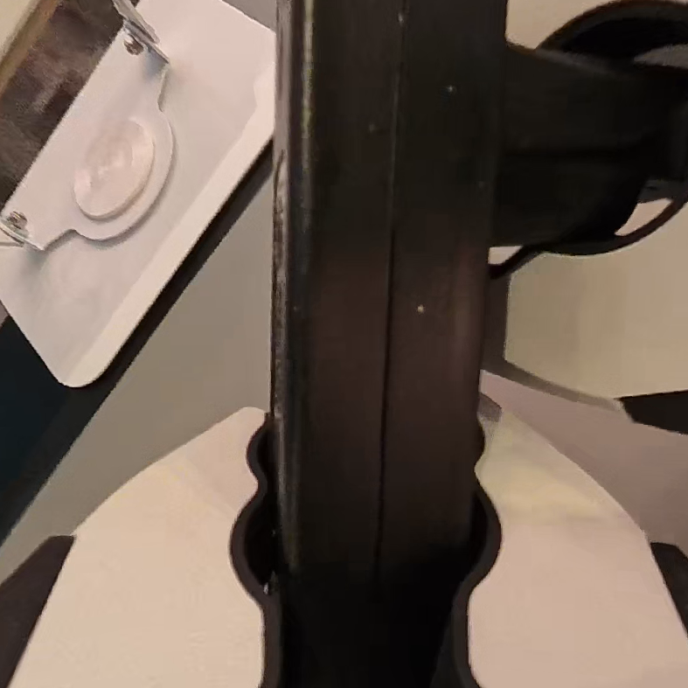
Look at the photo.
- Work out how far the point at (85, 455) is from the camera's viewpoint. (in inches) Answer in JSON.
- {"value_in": 15.5}
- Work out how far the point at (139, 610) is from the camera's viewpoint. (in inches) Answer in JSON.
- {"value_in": 3.1}
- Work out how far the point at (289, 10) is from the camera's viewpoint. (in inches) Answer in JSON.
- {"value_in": 3.3}
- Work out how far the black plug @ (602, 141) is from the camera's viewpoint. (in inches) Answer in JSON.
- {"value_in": 3.9}
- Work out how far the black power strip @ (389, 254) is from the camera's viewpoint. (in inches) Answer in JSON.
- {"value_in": 3.4}
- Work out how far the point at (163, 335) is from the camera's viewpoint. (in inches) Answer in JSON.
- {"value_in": 15.4}
